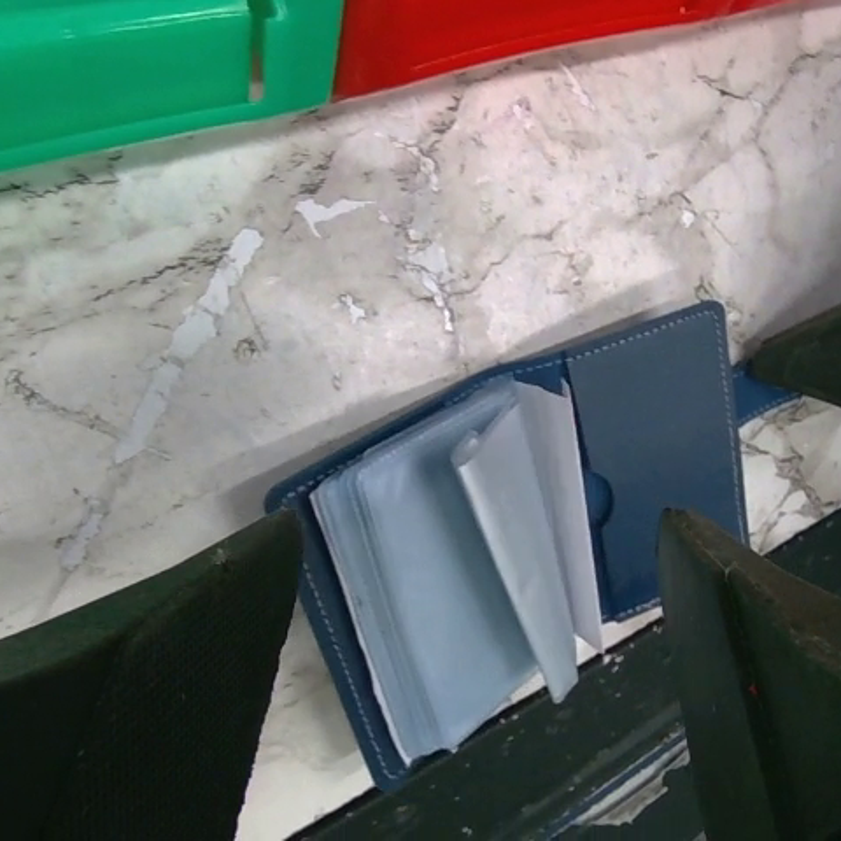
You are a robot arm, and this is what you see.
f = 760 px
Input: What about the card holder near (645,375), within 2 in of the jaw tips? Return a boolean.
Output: false
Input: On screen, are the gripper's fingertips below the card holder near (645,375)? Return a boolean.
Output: true
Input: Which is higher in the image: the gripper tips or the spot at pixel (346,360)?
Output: the spot at pixel (346,360)
